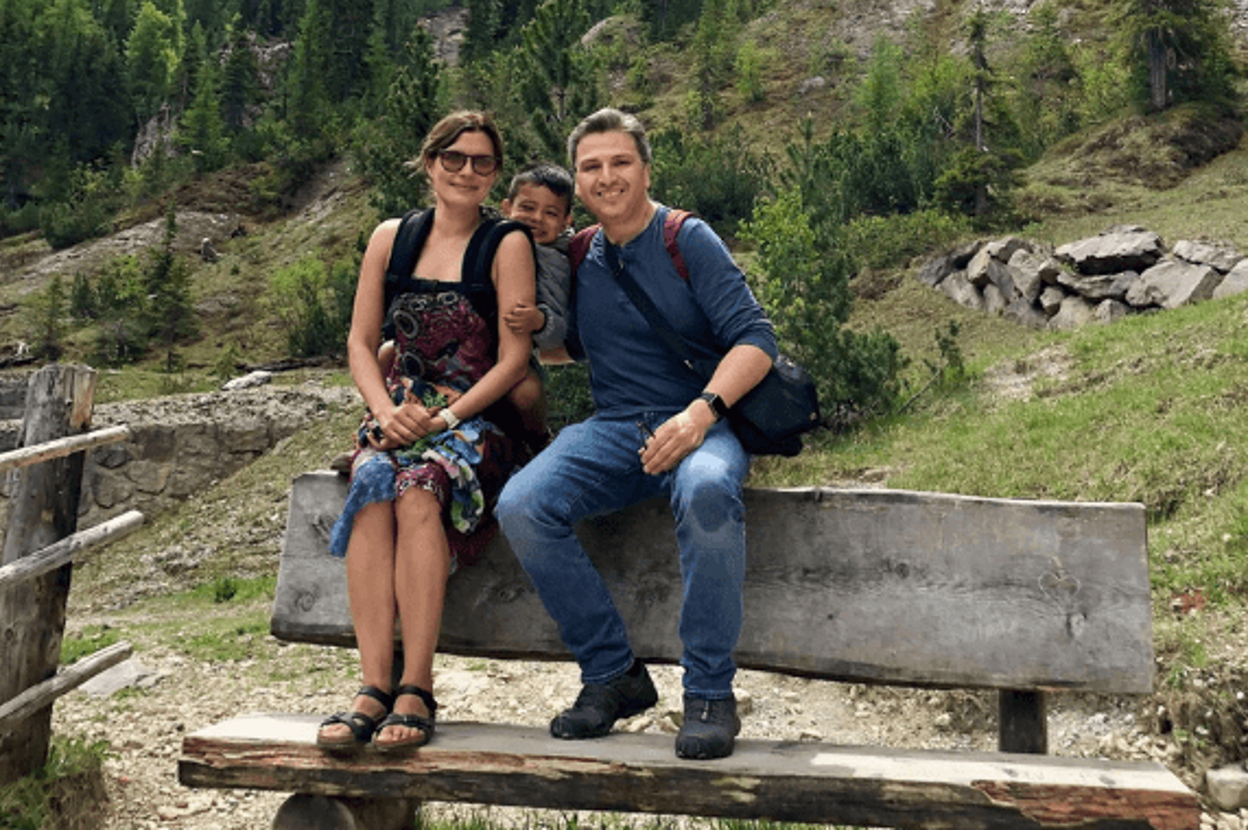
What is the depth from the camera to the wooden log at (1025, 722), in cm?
302.3
